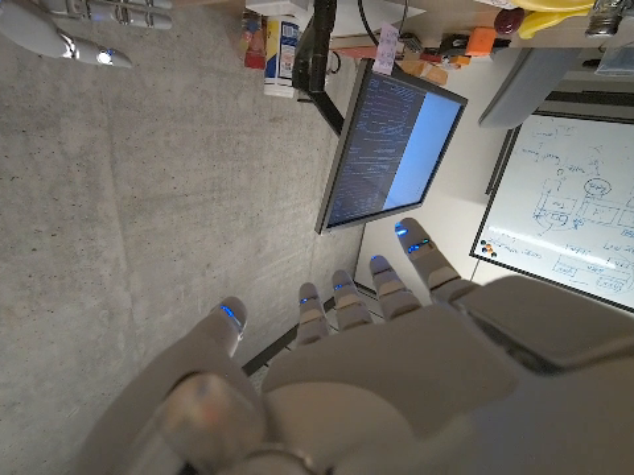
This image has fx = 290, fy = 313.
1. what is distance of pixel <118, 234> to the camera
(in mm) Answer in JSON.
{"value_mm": 907}
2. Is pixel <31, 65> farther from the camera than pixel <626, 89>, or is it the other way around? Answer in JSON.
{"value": "pixel <626, 89>"}
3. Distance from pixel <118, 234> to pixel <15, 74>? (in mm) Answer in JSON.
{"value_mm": 436}
